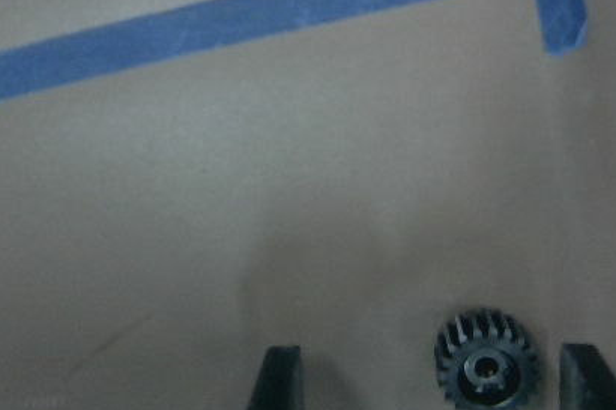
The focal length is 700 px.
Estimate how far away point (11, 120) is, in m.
0.149
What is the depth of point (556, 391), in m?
0.159
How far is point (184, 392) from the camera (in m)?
0.159
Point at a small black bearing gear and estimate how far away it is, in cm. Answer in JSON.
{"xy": [486, 356], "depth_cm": 15.2}
